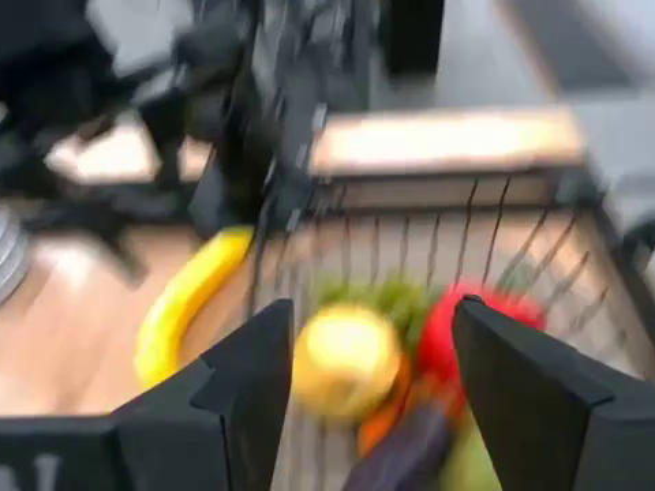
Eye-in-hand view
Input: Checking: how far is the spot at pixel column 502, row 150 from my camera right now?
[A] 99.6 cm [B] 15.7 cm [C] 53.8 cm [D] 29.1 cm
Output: C
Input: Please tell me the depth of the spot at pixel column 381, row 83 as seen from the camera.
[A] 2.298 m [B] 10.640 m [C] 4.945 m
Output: A
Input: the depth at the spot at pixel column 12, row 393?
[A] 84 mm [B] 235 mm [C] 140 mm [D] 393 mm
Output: D
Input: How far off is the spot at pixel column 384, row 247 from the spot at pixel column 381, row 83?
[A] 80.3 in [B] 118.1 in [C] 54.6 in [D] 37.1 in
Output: A
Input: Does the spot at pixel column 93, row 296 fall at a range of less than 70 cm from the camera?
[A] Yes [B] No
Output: A
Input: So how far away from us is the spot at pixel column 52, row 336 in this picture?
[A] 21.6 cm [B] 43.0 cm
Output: B
